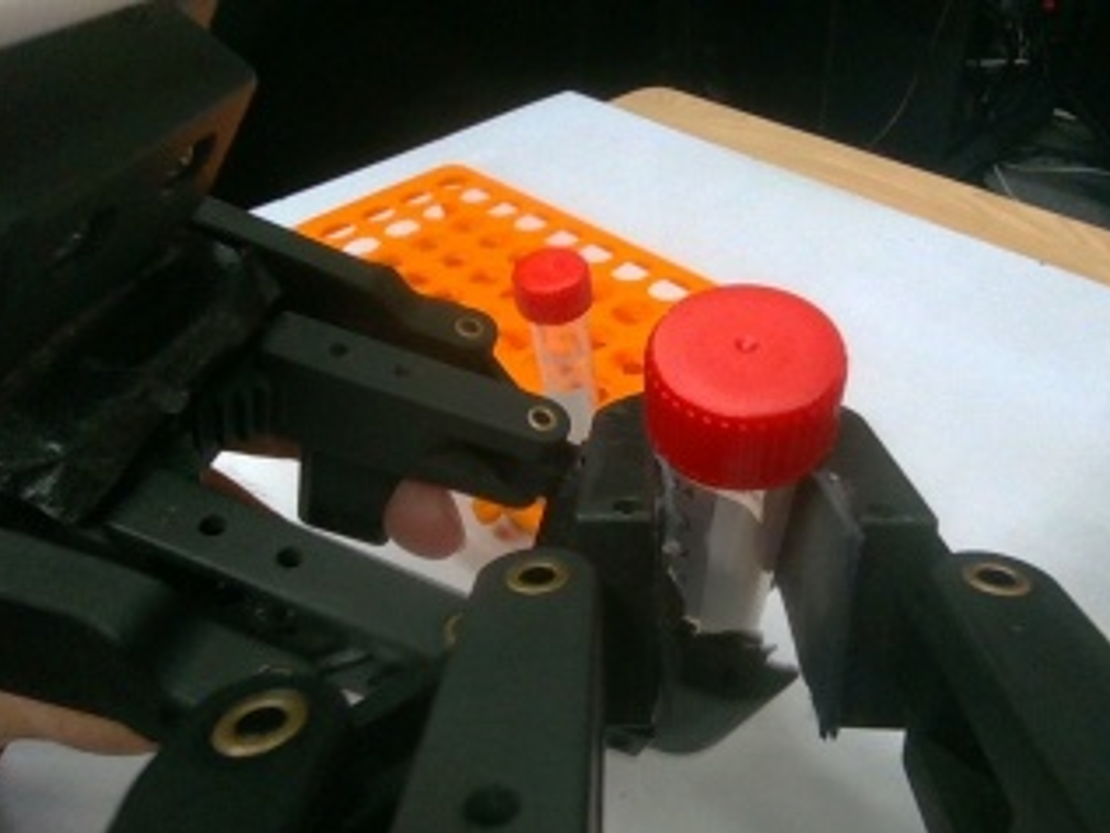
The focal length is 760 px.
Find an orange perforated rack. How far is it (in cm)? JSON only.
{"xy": [442, 225], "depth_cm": 36.9}
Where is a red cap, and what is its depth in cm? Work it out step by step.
Location: (747, 358)
Opposite edges: (745, 288), (745, 488)
Size in pixels = 488 - 288 = 200 px
Real size ~ 2.2 cm
Distance = focal length * real size / size in pixels = 760 * 2.2 / 200 = 8.4 cm
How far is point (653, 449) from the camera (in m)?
0.09
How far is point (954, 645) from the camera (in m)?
0.06
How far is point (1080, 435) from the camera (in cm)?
31.0
